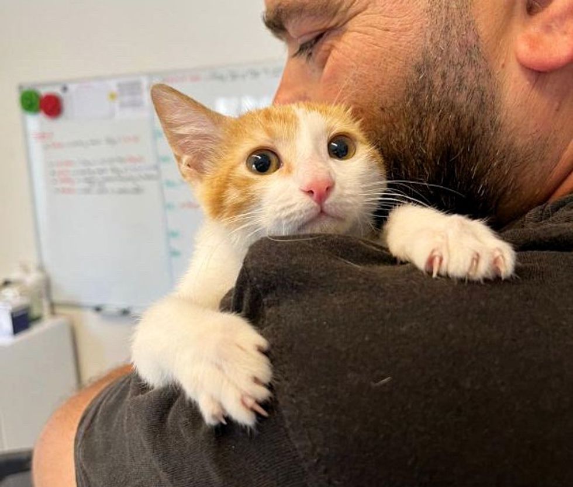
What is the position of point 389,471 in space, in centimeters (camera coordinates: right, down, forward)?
(9, 20, 51)

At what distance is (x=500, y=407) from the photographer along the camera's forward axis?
1.71ft

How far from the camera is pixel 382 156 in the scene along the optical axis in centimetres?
103

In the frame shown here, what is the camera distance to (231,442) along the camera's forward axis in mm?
588

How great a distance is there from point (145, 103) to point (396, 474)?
2.12 meters

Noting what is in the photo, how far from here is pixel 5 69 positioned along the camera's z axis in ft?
8.61

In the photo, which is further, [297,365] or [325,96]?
[325,96]

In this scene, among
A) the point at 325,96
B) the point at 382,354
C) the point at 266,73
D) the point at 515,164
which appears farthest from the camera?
the point at 266,73

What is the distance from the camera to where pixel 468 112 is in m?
0.98

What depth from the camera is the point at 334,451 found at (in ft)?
1.68

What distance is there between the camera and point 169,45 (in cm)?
228

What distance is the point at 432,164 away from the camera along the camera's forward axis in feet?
3.31

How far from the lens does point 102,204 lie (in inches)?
99.9

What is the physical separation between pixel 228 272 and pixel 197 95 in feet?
4.91

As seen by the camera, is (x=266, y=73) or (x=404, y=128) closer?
(x=404, y=128)

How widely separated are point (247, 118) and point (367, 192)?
0.27 meters

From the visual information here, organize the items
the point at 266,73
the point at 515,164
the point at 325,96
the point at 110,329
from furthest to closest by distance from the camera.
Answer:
the point at 110,329 > the point at 266,73 > the point at 325,96 > the point at 515,164

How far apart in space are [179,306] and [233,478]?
260 millimetres

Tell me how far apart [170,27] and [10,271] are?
1426mm

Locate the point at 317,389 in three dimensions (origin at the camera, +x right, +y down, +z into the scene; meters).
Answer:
(0.03, 0.14, 0.54)

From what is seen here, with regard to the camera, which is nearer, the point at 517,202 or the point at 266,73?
the point at 517,202

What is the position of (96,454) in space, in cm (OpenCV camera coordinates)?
(-27, 30, 80)

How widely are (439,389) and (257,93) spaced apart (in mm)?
1805
